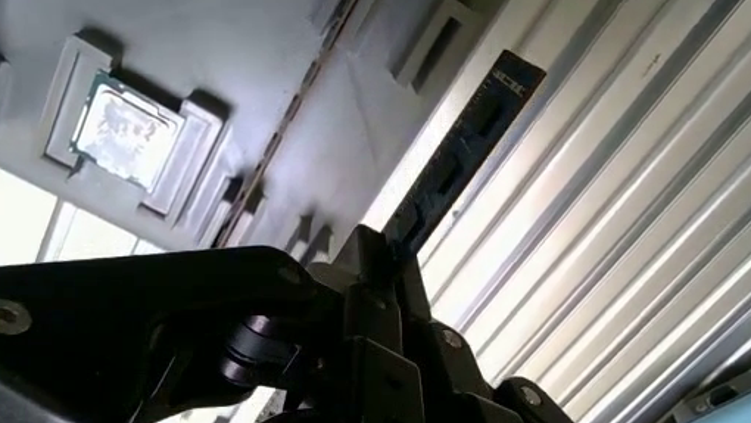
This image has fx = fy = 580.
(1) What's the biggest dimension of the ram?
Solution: roughly 5.4 centimetres
